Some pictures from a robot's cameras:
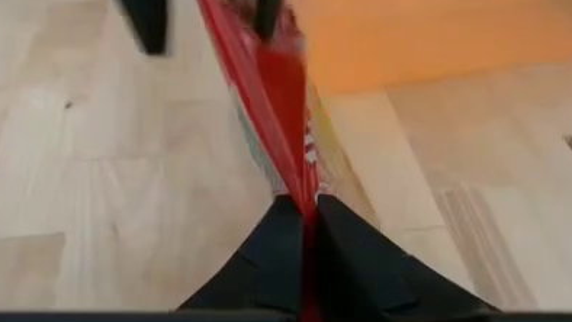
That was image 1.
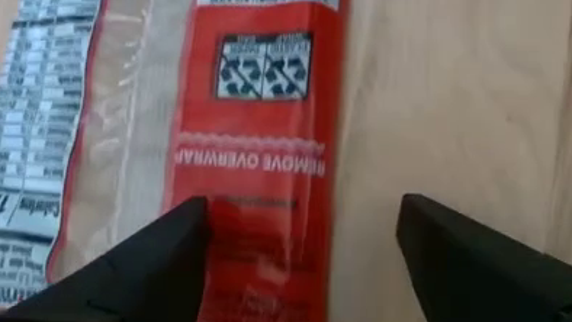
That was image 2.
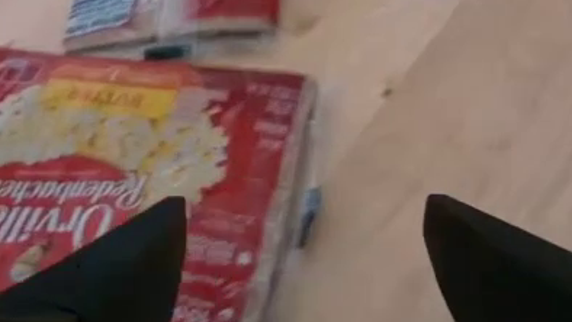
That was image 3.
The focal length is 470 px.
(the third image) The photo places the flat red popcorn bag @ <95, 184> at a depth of 170 mm.
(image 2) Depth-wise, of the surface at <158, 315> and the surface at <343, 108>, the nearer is the surface at <158, 315>.
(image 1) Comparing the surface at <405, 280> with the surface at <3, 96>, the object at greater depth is the surface at <3, 96>.
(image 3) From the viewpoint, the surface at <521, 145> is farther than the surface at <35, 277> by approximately 99 mm.
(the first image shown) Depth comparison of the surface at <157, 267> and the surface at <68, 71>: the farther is the surface at <68, 71>.
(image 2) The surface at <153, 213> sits 109 mm from the camera.
